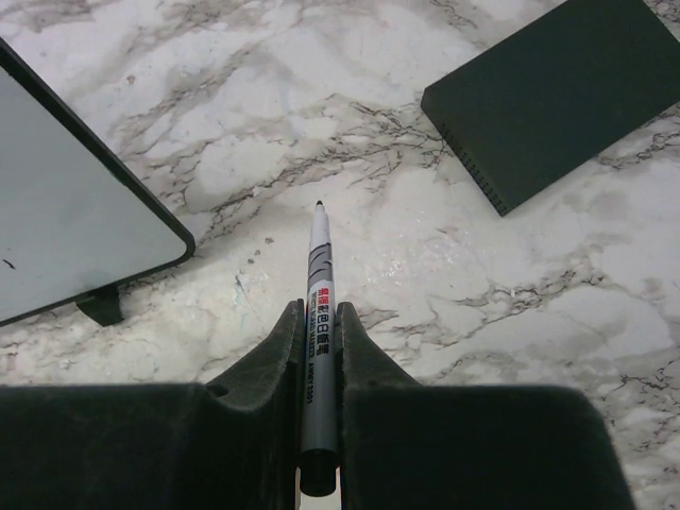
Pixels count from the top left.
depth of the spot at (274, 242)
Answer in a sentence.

It's roughly 290 millimeters from the lens.

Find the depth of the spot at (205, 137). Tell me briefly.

Roughly 303 millimeters from the viewpoint.

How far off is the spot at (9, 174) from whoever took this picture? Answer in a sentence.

It's roughly 175 millimeters from the lens.

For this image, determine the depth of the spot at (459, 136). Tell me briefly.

Maybe 272 millimeters.

